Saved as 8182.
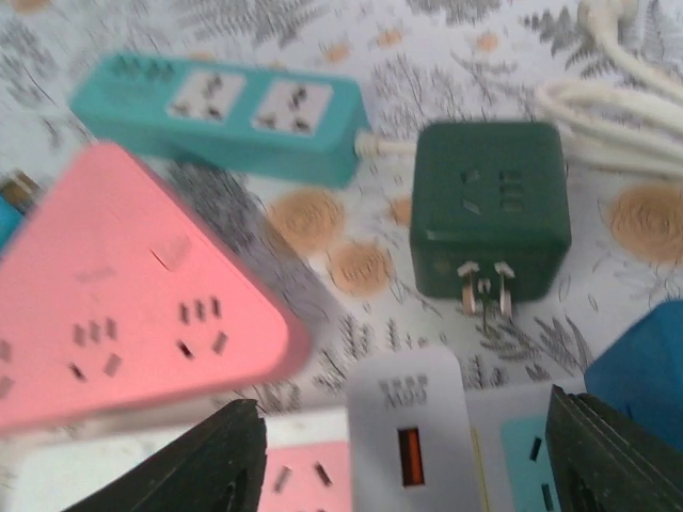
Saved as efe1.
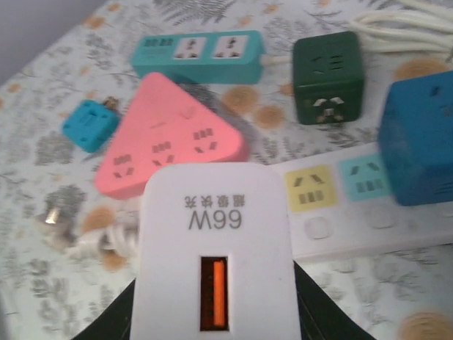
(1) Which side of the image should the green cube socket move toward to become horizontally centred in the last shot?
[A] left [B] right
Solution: A
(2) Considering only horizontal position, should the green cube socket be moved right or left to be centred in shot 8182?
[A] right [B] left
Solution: B
